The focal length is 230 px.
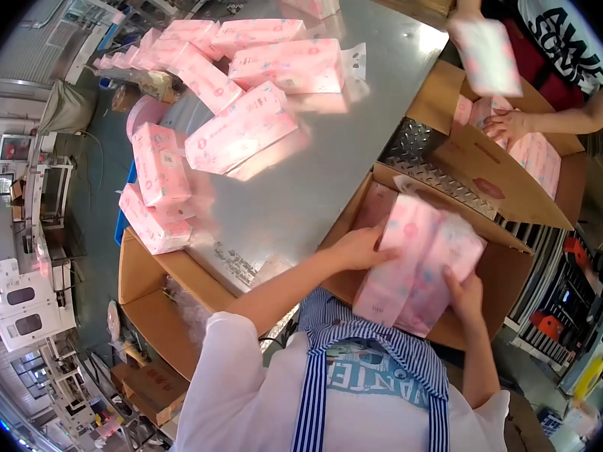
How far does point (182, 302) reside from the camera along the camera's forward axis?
2.923ft

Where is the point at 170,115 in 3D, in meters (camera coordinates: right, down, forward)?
(-1.369, -1.170, 1.944)

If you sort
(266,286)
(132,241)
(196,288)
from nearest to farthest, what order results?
(266,286) → (196,288) → (132,241)

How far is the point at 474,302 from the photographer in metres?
0.302

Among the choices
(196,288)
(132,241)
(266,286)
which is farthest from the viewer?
(132,241)

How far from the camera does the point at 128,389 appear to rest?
1492 mm

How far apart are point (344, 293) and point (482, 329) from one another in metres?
0.299

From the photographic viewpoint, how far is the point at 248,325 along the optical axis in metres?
0.289

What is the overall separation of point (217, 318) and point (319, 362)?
0.486ft

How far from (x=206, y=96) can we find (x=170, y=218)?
0.339 m

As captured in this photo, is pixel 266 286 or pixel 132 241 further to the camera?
pixel 132 241

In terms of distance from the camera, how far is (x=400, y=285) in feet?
1.269

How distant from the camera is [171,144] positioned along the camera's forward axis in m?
0.595

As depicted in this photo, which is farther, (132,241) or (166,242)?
(132,241)

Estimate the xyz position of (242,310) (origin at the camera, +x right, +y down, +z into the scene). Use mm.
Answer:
(-96, 135, 348)

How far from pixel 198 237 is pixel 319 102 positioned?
0.518m

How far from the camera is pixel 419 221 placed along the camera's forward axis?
36.6 centimetres

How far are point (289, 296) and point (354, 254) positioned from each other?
13.0cm

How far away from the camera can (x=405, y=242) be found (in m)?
0.376

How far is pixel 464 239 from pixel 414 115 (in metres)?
0.366

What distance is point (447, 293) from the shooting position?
353mm

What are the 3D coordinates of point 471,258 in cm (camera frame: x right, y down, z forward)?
(28.8, 5.2, 31.4)
